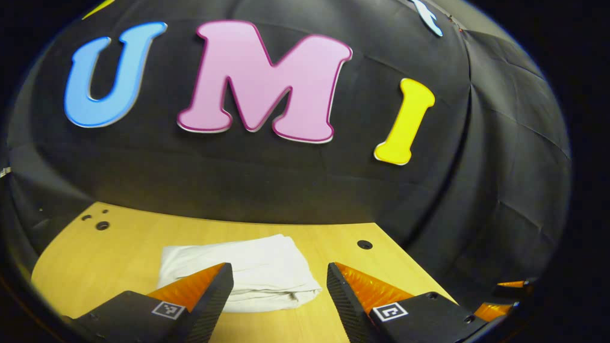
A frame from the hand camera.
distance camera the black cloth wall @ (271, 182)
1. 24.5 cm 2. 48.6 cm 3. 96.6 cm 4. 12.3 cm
2.

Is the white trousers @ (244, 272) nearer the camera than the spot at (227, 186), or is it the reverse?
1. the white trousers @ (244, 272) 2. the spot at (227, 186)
1.

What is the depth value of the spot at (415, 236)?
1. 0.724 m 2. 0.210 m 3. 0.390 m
1.

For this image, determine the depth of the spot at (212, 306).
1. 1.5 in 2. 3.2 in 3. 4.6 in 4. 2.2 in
2.

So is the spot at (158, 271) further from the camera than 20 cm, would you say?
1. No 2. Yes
2.

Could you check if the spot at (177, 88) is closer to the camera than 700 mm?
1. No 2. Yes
2.

